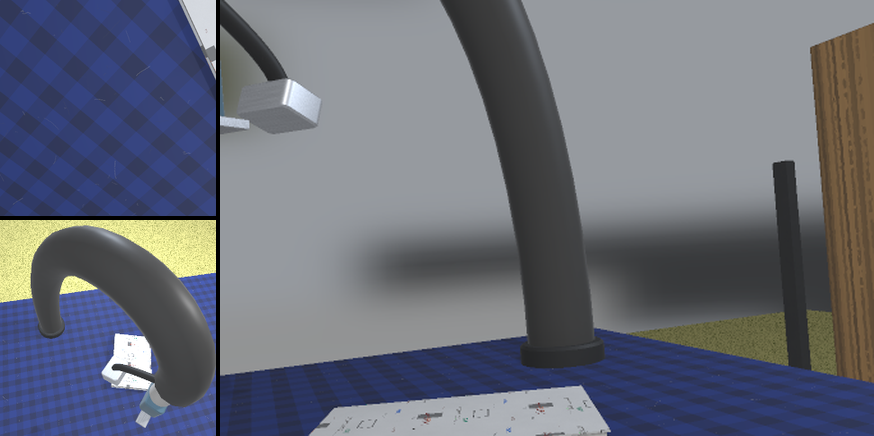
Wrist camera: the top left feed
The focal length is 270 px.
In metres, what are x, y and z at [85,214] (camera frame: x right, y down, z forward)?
(-0.023, 0.113, 0.291)

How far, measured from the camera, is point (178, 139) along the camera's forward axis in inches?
9.82

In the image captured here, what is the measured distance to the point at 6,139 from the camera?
0.880 ft

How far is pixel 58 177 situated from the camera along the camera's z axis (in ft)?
0.91

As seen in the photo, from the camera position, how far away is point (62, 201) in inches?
11.34

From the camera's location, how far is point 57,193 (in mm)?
285

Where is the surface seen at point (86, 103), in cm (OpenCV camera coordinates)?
(-1.9, -0.4, 24.6)

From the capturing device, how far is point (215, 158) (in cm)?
25.2

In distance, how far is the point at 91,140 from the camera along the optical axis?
0.26 m

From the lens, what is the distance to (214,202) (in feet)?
0.89

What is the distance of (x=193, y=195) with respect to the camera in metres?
0.27
